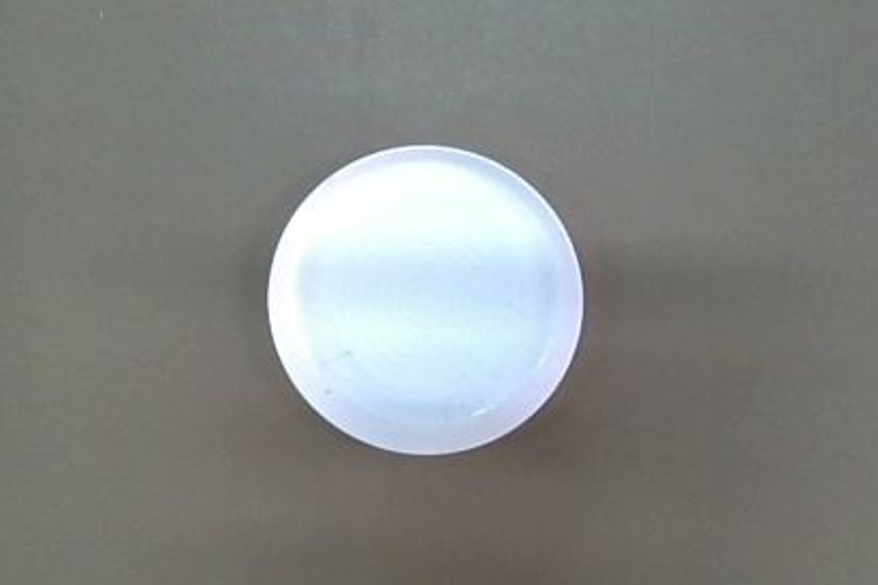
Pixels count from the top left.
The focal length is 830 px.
[INFO] width of the pink plate in scene: 0.184 m
[INFO] the pink plate depth from viewpoint: 0.496 m
